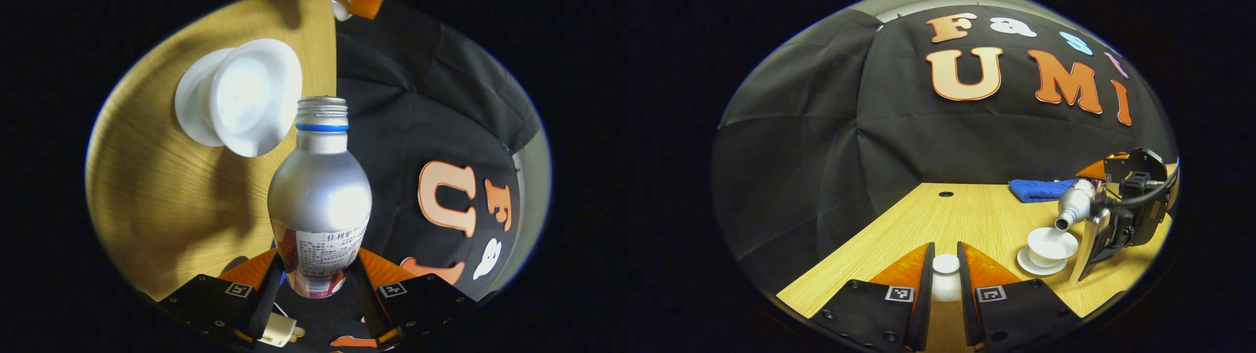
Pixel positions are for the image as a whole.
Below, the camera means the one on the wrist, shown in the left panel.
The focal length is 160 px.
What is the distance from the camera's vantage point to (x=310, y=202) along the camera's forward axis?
2.84 inches

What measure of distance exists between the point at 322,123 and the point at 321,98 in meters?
0.015

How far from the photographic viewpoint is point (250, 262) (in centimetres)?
10.4

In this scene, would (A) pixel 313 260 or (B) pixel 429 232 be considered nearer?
(A) pixel 313 260

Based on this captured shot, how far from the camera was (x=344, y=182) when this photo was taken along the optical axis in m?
0.075

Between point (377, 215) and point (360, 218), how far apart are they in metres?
0.416

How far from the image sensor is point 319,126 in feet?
0.235

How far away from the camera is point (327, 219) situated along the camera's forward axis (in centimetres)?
7.3

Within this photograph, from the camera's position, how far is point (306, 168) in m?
0.076

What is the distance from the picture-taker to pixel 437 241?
14.06 inches

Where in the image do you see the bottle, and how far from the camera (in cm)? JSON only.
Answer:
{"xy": [320, 197], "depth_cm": 7.2}

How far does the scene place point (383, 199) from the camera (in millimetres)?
449

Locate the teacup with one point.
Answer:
(248, 95)

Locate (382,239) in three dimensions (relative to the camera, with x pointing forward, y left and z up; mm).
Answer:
(420, -206, -205)

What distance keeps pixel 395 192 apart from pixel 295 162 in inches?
17.60

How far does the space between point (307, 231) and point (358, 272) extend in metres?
0.068

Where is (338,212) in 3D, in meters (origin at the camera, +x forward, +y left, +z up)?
(0.073, -0.011, -0.017)

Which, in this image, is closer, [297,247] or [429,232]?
[297,247]
